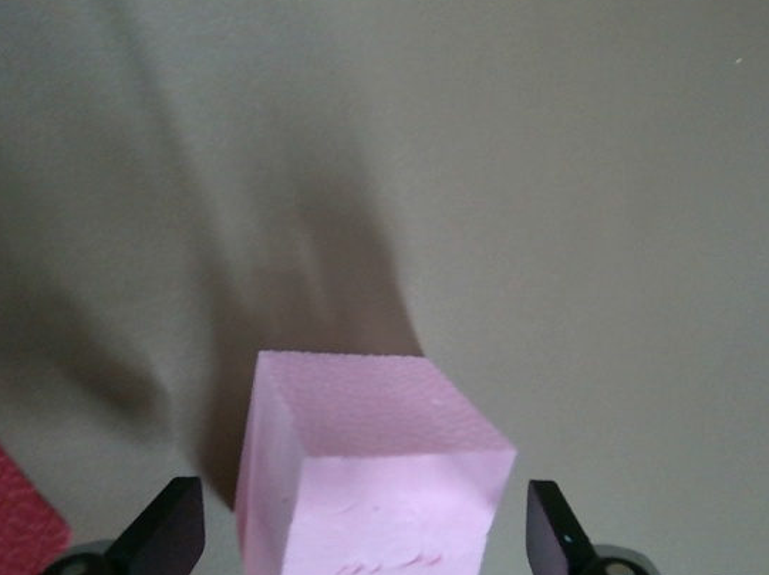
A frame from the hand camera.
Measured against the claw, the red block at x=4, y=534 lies left.
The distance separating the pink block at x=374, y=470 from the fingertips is 4.1 cm.
